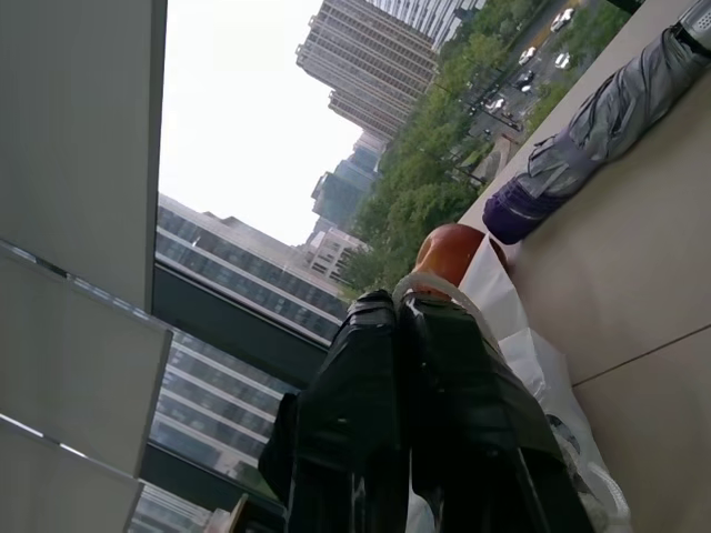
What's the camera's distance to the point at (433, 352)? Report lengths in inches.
Around 2.6 inches
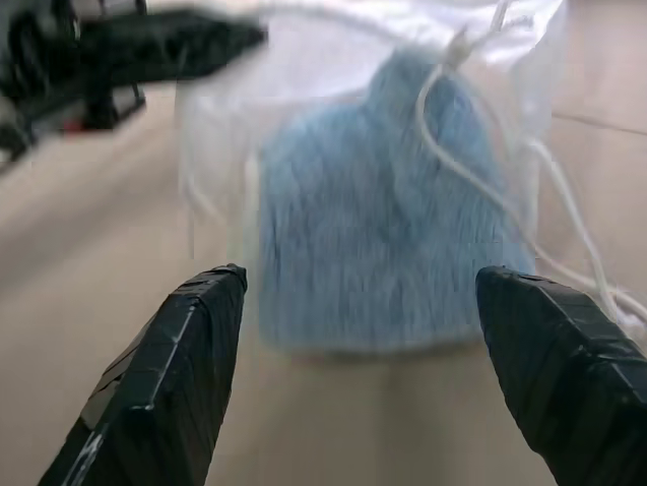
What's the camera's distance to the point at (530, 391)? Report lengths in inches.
Around 2.9 inches
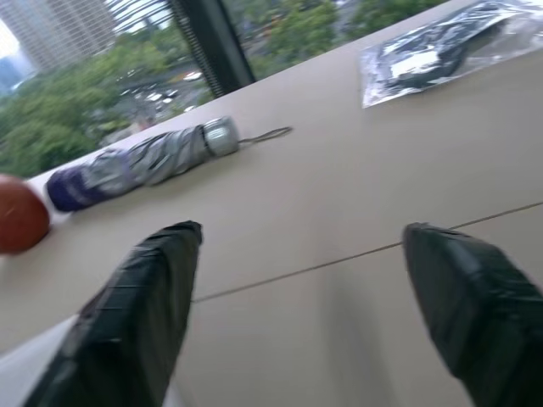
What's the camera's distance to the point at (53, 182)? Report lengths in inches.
Around 15.2 inches
